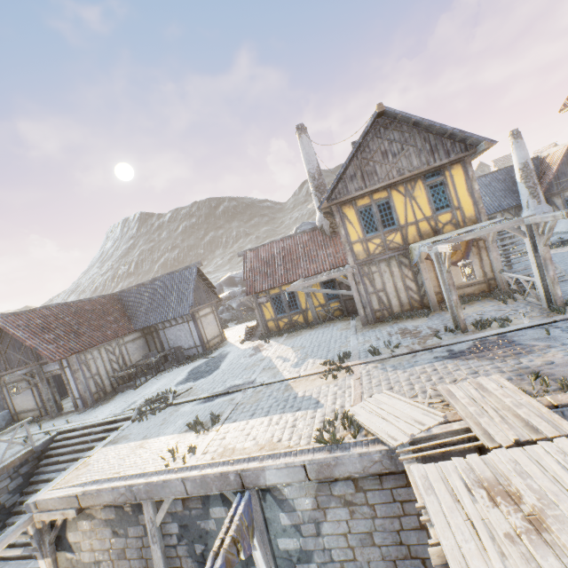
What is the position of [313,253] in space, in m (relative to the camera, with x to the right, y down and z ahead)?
(1.85, -1.90, 17.62)

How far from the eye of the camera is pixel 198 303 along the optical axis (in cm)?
1964

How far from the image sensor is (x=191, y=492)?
6328 mm

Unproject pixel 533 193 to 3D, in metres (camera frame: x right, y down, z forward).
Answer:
(17.33, -6.31, 19.70)

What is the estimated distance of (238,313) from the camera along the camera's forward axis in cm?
3073

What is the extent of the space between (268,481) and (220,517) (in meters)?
1.66

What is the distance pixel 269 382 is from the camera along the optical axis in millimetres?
10305

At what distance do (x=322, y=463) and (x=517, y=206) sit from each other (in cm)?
2458

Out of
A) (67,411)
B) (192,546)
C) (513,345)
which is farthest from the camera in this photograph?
(67,411)

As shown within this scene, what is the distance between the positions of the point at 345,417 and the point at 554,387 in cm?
409

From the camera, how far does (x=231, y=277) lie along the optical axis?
4272cm

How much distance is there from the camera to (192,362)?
58.2ft

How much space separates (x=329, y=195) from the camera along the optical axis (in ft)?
41.9

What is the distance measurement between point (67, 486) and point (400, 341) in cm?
1097

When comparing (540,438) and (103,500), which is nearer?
(540,438)

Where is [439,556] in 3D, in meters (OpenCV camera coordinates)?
(1.74, 3.04, 3.18)

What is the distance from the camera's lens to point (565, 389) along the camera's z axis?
211 inches

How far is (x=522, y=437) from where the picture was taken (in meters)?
4.32

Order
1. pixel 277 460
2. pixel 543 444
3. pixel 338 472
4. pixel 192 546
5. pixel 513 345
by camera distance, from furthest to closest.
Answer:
pixel 513 345
pixel 192 546
pixel 277 460
pixel 338 472
pixel 543 444

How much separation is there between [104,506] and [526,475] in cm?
906

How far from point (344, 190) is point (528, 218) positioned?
21.8 feet

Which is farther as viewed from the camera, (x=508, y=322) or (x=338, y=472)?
(x=508, y=322)

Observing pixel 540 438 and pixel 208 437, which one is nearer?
pixel 540 438
